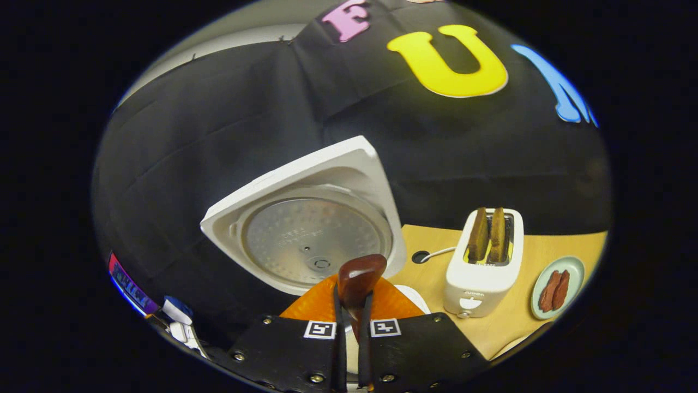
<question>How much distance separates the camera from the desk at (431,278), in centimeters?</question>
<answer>35.5</answer>
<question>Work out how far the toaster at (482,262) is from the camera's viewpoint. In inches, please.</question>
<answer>7.4</answer>
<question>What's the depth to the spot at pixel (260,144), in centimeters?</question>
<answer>65.6</answer>
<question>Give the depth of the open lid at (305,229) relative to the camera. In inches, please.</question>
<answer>6.8</answer>
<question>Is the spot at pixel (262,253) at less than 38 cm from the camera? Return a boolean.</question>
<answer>True</answer>
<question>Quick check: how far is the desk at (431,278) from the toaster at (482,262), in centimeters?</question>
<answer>20.3</answer>
